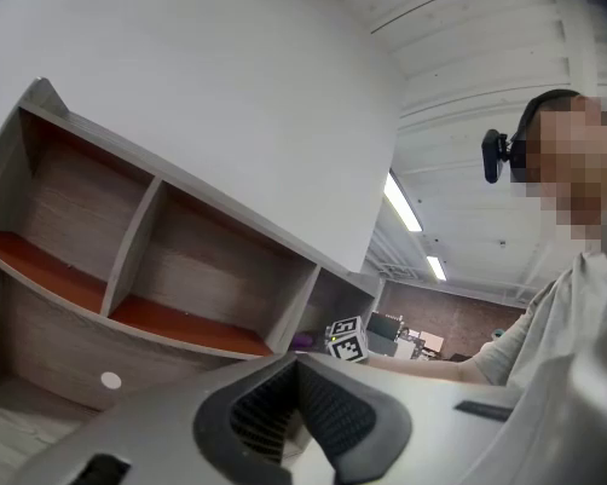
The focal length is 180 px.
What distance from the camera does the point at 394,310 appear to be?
5.265m

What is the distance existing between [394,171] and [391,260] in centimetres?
332.2

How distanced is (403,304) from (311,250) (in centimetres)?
594.1

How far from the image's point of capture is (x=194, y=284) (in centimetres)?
33.3

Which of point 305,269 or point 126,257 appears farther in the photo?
point 305,269

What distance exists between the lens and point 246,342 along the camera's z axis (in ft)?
1.032

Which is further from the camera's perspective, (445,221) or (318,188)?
(445,221)

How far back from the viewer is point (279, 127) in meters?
0.459

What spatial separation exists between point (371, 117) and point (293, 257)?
77.0cm

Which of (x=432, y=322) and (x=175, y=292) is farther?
(x=432, y=322)

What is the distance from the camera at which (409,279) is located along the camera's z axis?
5193mm

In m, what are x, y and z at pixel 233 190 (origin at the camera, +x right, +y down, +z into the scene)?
(-0.155, -0.121, 0.392)

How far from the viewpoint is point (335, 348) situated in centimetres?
31.3

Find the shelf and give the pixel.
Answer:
[81, 214]

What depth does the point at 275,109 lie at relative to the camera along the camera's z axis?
44.8cm

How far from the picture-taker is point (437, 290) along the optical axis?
4.698 metres

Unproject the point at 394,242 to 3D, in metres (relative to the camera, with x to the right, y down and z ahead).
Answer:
(2.008, -0.031, 3.877)

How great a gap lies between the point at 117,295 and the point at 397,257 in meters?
5.148
